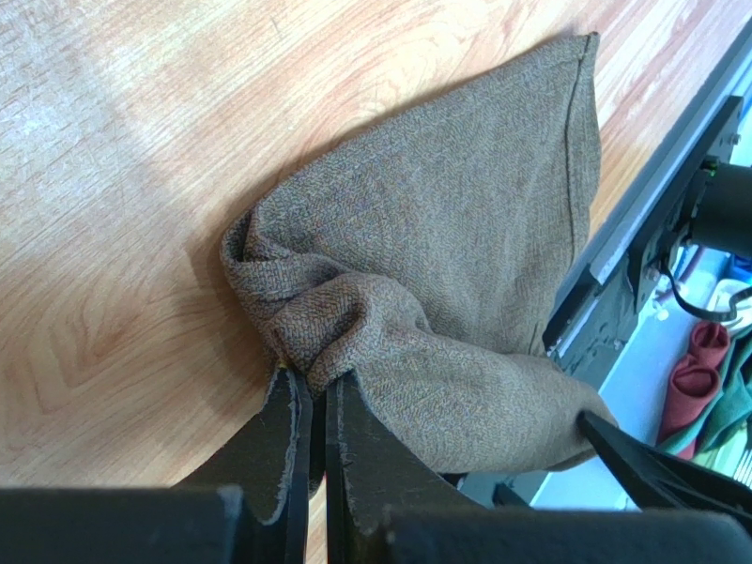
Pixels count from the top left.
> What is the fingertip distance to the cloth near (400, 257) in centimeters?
5.7 cm.
